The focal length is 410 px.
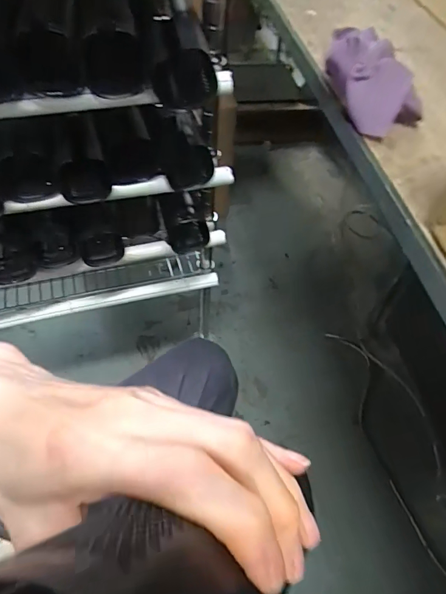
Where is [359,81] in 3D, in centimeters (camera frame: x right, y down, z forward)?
(14.4, -22.7, 43.5)

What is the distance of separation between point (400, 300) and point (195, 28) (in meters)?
0.876

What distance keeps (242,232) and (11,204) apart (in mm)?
1147

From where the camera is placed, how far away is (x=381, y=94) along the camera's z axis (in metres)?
0.435

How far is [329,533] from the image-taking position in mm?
953

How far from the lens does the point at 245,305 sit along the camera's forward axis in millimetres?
1178

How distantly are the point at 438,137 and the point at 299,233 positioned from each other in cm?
112.6

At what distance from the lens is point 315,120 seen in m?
1.523

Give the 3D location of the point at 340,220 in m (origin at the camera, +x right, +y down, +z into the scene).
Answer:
(0.415, -0.269, 1.457)

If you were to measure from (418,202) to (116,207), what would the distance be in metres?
0.393

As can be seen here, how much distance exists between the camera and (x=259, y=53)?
1.525 metres

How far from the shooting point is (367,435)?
1.019 metres

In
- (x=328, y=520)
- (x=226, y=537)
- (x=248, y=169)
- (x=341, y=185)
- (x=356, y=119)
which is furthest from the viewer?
(x=248, y=169)

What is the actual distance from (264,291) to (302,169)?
2.276 feet

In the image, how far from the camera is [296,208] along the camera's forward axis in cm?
161.4

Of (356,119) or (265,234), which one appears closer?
(356,119)

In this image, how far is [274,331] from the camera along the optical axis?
113.2cm

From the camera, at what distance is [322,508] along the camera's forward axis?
985 mm

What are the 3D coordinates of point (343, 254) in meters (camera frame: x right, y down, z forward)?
(0.358, -0.125, 1.226)

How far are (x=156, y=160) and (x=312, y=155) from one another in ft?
3.895

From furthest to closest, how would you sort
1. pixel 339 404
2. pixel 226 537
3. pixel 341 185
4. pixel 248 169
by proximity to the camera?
pixel 248 169, pixel 341 185, pixel 339 404, pixel 226 537

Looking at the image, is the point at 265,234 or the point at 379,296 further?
the point at 265,234

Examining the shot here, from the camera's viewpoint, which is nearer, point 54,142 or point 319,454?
point 54,142
